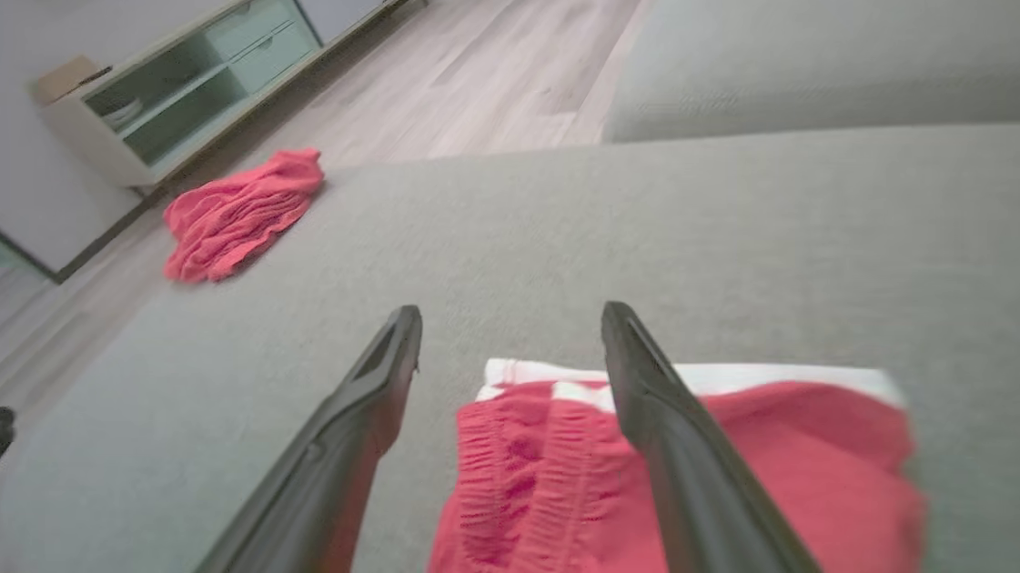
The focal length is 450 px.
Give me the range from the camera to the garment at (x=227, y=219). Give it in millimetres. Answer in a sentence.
The garment at (x=227, y=219) sits 463 millimetres from the camera.

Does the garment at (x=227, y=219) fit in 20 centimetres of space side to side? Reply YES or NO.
YES

